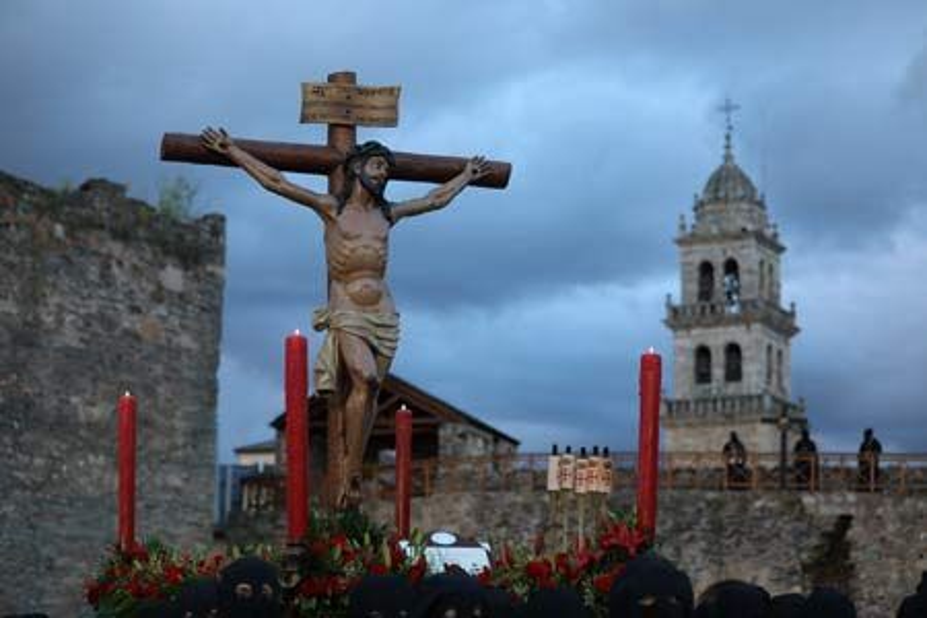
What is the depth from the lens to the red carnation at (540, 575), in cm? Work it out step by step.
Edges: (538, 558), (538, 587)
True size parallel to the image plane: about 10.9 cm
Size in the image = 587 - 558 = 29 px
Focal length: about 1970 px
Distance = focal length * true size / size in the image = 1970 * 10.9 / 29 = 740.4 cm
